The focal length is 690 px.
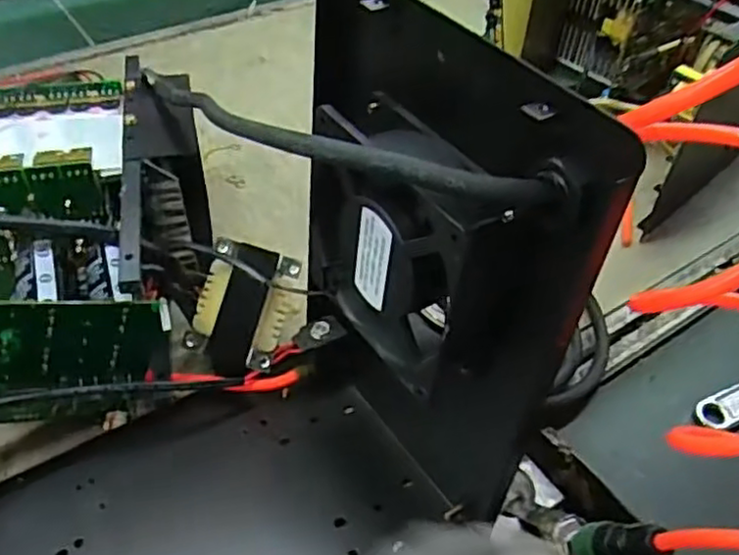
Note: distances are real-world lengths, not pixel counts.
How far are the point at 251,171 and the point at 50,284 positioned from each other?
0.322m

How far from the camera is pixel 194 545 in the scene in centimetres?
43.0

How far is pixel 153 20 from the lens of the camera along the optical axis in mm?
917

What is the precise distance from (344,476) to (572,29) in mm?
568

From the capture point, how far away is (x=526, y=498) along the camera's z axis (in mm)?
485

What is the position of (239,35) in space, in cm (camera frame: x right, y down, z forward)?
(-16.7, -31.1, 88.7)

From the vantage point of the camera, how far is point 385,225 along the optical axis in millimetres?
336

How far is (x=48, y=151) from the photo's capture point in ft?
1.628

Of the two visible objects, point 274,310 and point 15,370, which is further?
point 274,310

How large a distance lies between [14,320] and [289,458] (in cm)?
19.9

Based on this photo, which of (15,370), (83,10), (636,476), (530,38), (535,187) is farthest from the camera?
(83,10)

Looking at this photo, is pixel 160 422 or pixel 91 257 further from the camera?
pixel 160 422

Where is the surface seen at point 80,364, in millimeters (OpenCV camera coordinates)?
(-185, 56, 440)

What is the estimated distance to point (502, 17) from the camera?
741 mm

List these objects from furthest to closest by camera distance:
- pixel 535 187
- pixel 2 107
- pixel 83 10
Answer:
pixel 83 10
pixel 2 107
pixel 535 187

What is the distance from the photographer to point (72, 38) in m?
0.871

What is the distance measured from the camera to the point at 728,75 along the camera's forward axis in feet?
0.822

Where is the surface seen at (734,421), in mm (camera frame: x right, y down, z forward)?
(267, 105, 503)

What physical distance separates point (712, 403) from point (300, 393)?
1.009ft

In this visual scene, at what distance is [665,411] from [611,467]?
0.071m

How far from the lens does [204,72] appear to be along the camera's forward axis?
826 millimetres

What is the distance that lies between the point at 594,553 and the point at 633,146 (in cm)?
25.0

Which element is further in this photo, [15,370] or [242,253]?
[242,253]
